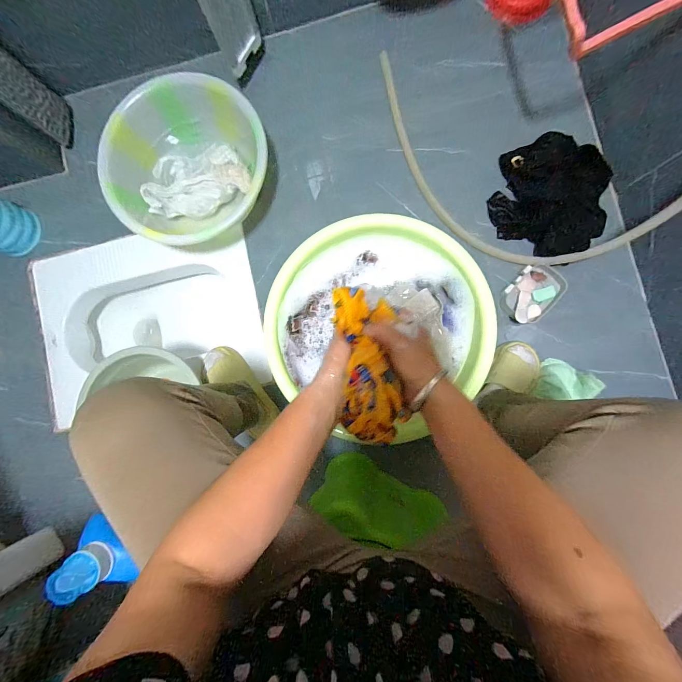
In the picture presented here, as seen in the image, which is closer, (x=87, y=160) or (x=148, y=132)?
(x=148, y=132)

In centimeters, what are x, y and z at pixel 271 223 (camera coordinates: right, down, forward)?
(-17.3, -29.3, 74.5)

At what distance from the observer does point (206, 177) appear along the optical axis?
0.692m

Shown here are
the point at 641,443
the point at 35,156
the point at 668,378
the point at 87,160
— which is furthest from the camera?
the point at 87,160

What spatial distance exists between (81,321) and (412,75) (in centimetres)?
105.3

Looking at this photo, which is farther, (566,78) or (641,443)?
(566,78)

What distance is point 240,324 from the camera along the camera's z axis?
1.036m

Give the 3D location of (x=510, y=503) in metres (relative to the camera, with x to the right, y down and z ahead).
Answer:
(0.149, 0.144, 0.263)

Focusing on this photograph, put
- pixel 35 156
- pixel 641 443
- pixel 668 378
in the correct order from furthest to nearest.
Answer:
pixel 35 156 > pixel 668 378 > pixel 641 443

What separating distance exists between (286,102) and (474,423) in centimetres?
84.8

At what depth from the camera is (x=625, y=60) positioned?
60.1cm

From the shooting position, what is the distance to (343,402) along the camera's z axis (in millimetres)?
350

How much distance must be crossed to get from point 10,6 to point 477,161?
1.048m

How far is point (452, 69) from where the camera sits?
71.2 cm

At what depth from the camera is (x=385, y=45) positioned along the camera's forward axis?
718 mm

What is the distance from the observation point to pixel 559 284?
2.144 ft

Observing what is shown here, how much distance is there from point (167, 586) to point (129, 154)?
850 millimetres

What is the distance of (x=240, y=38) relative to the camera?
67.2cm

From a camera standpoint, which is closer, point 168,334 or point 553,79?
point 553,79

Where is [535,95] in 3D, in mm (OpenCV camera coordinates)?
(442, -557, 677)

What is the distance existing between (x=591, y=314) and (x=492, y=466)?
0.616 m

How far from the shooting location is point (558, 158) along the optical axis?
0.646 meters

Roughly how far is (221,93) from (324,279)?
1.467ft
